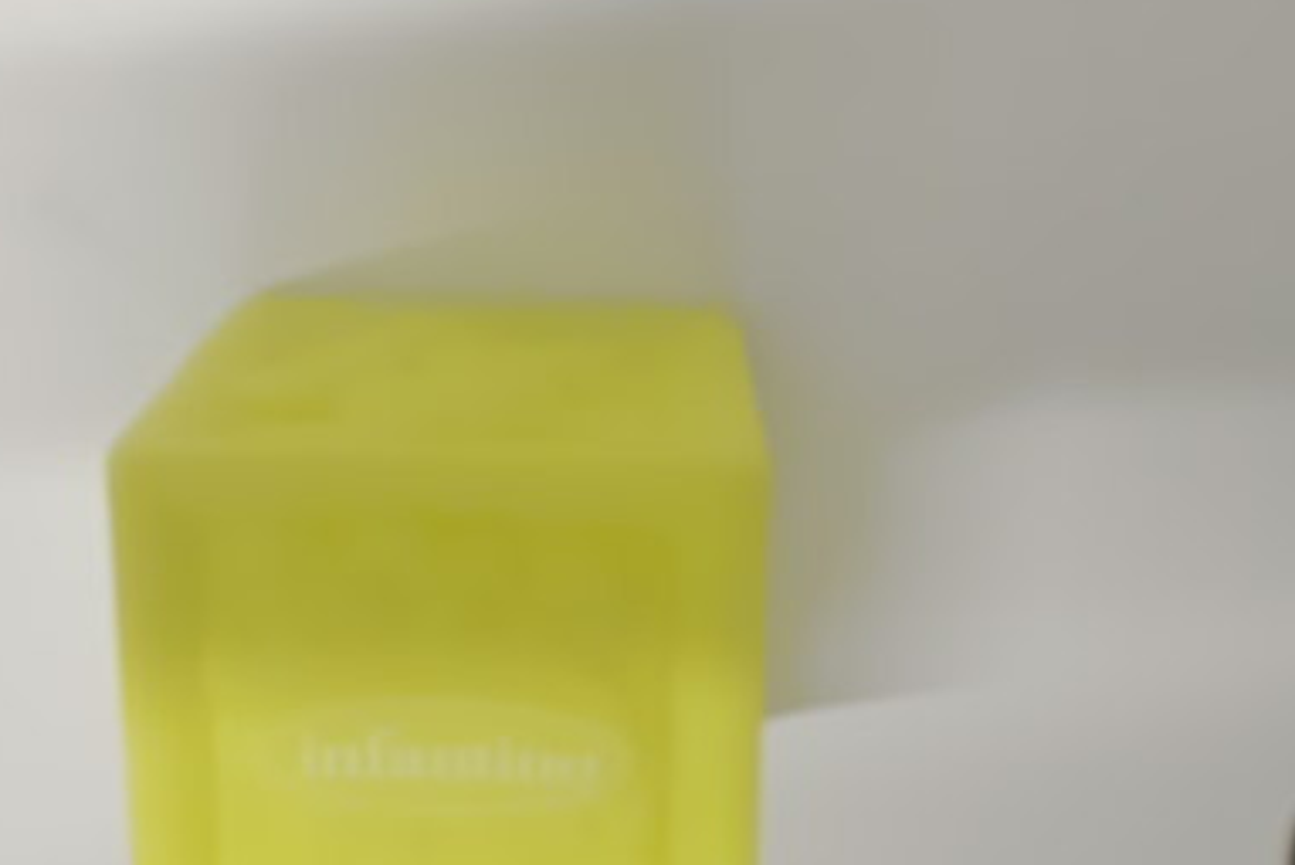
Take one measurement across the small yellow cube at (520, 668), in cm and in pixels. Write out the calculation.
Physical span ≈ 5.7 cm
Endpoints: (123, 662), (761, 672)
Span in the image = √((761 − 123)² + (672 − 662)²) = 638 px
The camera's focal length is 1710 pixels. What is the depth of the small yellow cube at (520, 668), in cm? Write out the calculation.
Distance = focal length × physical span ÷ span in the image = 1710 × 5.7 ÷ 638 = 15.3 cm
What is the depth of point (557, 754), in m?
0.153
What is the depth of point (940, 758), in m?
0.207
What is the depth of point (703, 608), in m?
0.149
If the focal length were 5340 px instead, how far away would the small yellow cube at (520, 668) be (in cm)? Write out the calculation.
Distance = focal length × physical span ÷ span in the image = 5340 × 5.7 ÷ 638 = 47.7 cm
